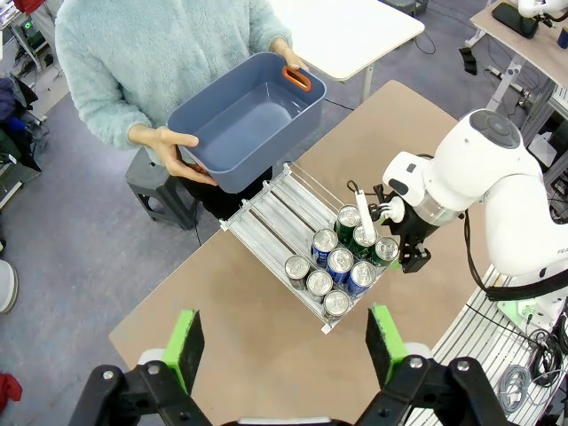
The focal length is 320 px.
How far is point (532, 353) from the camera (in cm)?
72.0
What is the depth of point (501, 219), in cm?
32.0
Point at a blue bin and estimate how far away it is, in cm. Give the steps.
Position in the image: (244, 124)
Endpoints: (195, 160), (306, 71)
Span in pixels = √((306 − 195)² + (160 − 71)²) = 142 px
Actual span ≈ 29.7 cm
Depth = focal length × actual span ÷ span in pixels = 320 × 29.7 ÷ 142 = 66.9 cm
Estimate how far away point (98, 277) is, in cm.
170.7
